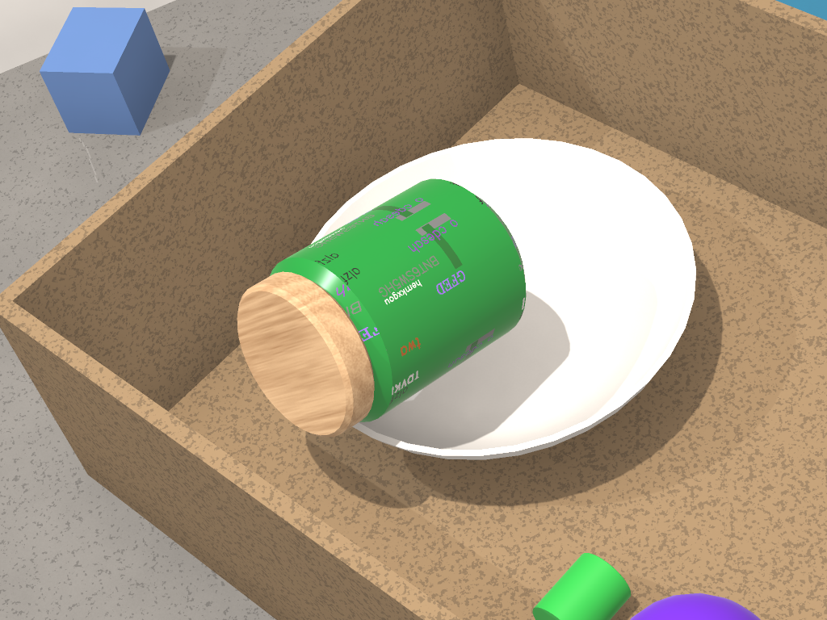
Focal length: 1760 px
Distance (the jar @ (x=382, y=307), the block @ (x=105, y=70)): 29.1 centimetres
the block @ (x=105, y=70) z-depth: 89.3 centimetres
lens-to-cap @ (x=585, y=592) distance: 66.7 centimetres
closer one (the jar @ (x=382, y=307), pixel (x=774, y=230)): the jar @ (x=382, y=307)
the cap @ (x=585, y=592) → pixel (x=303, y=242) length: 23.4 centimetres
